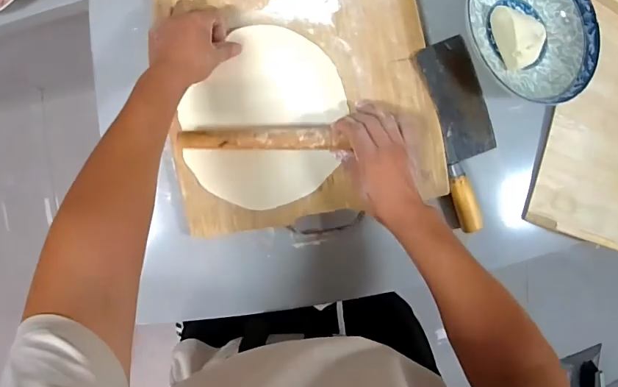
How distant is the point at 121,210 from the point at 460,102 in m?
0.46

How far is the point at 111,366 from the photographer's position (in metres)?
0.26

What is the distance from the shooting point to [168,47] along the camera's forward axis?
0.45 metres

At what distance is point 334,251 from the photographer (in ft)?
2.08

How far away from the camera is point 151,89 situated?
412mm

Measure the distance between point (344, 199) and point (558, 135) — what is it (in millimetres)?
353

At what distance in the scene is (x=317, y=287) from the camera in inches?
25.53

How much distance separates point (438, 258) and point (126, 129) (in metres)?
0.35

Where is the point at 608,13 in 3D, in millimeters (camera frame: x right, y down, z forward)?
(519, -291, 602)

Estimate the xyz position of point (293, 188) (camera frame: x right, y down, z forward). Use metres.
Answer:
(-0.020, -0.006, 0.584)

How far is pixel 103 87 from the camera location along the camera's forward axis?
57.6 centimetres

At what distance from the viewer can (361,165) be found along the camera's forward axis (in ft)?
1.70

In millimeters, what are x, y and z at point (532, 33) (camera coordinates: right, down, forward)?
(325, -222, 563)

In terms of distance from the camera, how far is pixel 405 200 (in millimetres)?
512

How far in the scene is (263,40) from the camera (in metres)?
0.56
